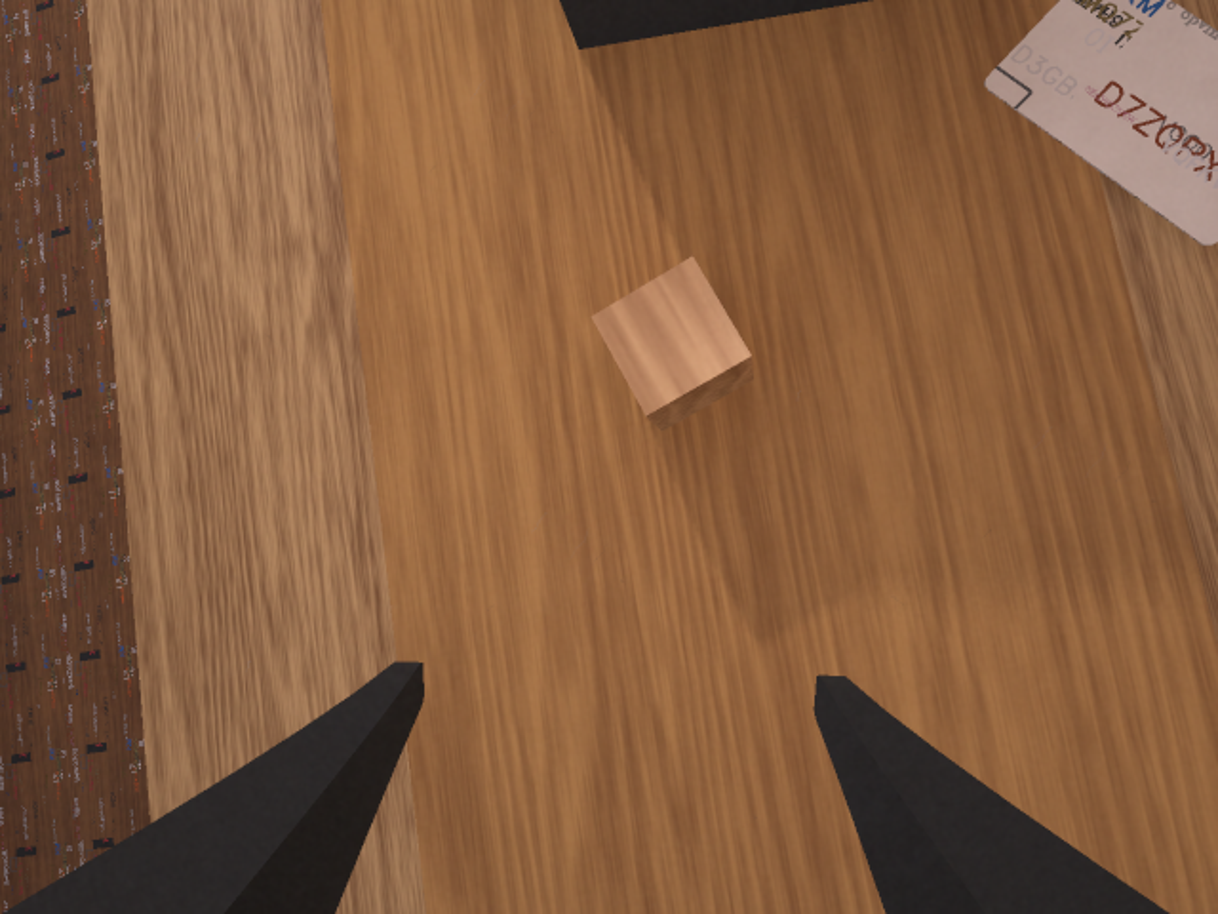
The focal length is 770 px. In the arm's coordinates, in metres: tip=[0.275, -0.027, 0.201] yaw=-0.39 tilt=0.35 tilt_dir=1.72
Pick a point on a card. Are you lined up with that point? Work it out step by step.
Card: pixel (1127, 99)
Going straight down, the gripper lands at: (690, 612)
Error right in the picture ≈ 0.135 m
Error up in the picture ≈ 0.165 m
Picture right, in the arm's axes = (cos(yaw), sin(yaw)) = (cos(-0.39), sin(-0.39)) = (0.925, -0.380)
Picture up, in the arm's axes = (-sin(yaw), cos(yaw)) = (0.380, 0.925)
Move = error right × picture right + error up × picture up = 0.135 × (0.925, -0.380) + 0.165 × (0.380, 0.925) = (0.188, 0.101) m
New position = tip + move = (0.275, -0.027) + (0.188, 0.101) = (0.463, 0.074) m
Distance to move = √(0.188² + 0.101²) = 0.213 m
Lined up (within 0.02 m)? 0.213 ≥ 0.02, so no
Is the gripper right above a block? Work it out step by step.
Block: pixel (676, 345)
Going straight down, the gripper lands at: (690, 612)
Error right in the picture ≈ -0.002 m
Error up in the picture ≈ 0.080 m
Picture right, in the arm's axes = (cos(yaw), sin(yaw)) = (cos(-0.39), sin(-0.39)) = (0.925, -0.380)
Picture up, in the arm's axes = (-sin(yaw), cos(yaw)) = (0.380, 0.925)
Move = error right × picture right + error up × picture up = -0.002 × (0.925, -0.380) + 0.080 × (0.380, 0.925) = (0.029, 0.075) m
New position = tip + move = (0.275, -0.027) + (0.029, 0.075) = (0.304, 0.048) m
Distance to move = √(0.029² + 0.075²) = 0.080 m
Lined up (within 0.02 m)? 0.080 ≥ 0.02, so no
